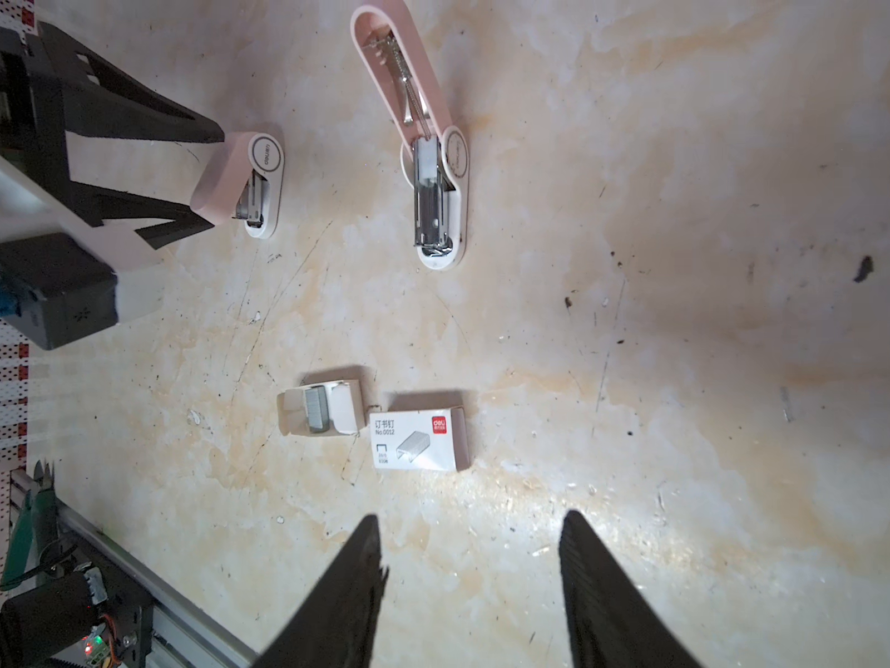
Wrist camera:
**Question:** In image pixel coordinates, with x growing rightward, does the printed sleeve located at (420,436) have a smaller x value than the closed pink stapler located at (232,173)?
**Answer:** no

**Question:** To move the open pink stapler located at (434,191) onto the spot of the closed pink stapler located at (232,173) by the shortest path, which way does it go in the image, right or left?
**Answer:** left

